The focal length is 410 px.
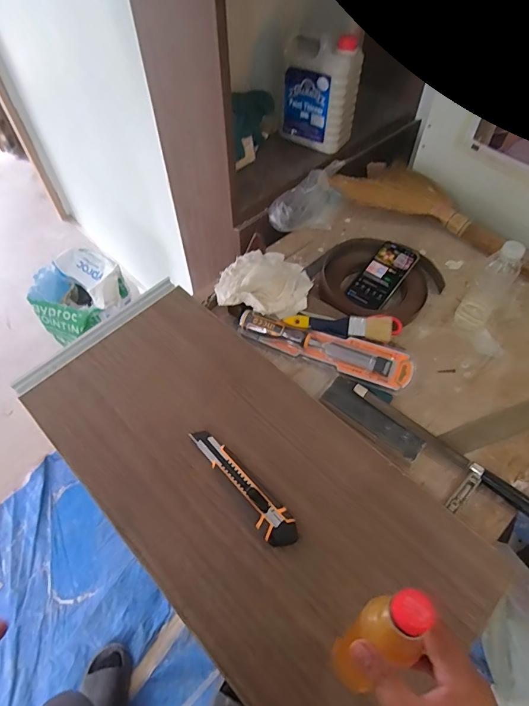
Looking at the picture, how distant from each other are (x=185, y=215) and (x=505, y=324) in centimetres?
79.0

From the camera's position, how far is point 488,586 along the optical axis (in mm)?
504

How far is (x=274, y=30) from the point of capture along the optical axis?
3.281 feet

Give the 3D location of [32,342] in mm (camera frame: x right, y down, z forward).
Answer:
(-972, -46, 1734)

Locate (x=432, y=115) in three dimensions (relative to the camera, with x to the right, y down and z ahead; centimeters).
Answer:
(39.3, -55.7, 96.9)

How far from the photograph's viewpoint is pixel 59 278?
1.304 m

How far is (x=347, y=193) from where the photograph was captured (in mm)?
966

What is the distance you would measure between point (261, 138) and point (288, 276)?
1.588ft

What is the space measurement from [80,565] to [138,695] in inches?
14.65

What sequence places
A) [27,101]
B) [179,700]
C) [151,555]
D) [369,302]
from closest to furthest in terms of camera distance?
[151,555] < [369,302] < [179,700] < [27,101]

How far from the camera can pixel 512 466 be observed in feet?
2.099

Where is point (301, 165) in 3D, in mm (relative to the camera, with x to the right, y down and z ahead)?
(96, -482, 1065)

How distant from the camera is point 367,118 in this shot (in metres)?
1.071

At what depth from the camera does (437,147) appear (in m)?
0.982

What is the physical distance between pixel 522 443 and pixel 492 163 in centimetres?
61.8

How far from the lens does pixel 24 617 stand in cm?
113.6

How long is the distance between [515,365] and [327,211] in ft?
1.667

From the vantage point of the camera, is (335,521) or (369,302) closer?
(335,521)

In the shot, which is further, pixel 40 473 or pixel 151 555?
pixel 40 473

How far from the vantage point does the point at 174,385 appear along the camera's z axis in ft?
2.252

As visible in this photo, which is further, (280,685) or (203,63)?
(203,63)

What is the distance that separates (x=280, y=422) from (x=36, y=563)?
104.4 cm

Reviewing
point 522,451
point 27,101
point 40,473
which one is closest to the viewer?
point 522,451
